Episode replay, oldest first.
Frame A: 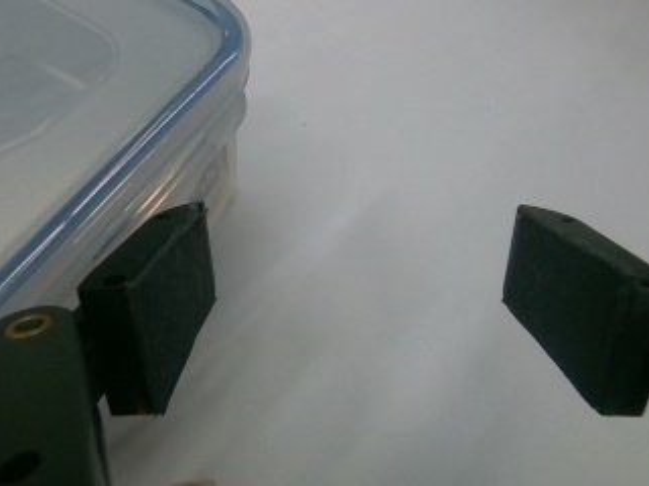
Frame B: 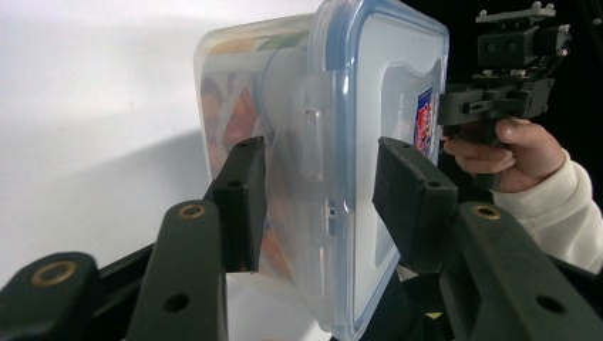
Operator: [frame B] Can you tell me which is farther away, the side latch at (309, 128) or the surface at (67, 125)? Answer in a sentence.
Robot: It would be the surface at (67, 125).
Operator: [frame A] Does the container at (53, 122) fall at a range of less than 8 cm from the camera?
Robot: no
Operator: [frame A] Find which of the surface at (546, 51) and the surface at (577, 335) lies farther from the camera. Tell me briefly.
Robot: Probably the surface at (546, 51).
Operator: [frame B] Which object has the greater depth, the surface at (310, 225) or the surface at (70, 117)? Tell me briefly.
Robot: The surface at (70, 117).
